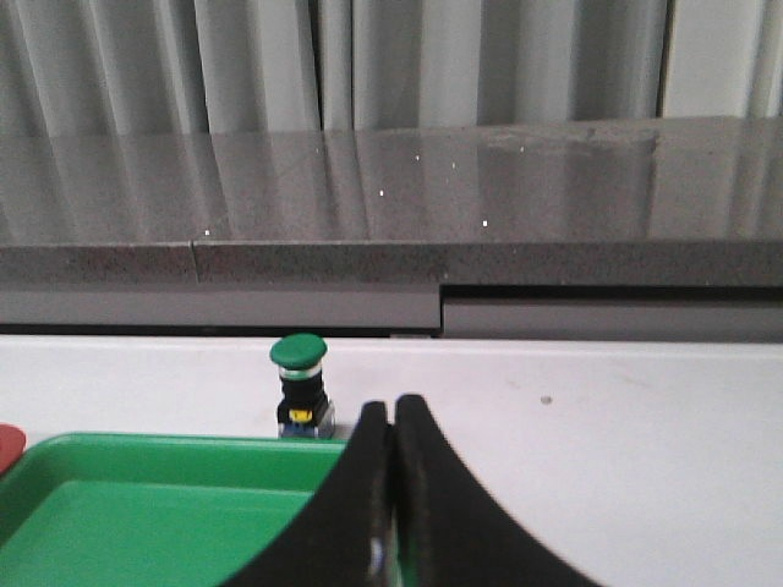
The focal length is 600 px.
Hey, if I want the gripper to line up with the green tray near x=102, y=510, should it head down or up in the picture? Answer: down
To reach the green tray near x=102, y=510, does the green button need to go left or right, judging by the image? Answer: left
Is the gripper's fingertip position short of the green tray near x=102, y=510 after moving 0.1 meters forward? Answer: yep
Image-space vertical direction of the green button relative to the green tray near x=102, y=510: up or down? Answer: up
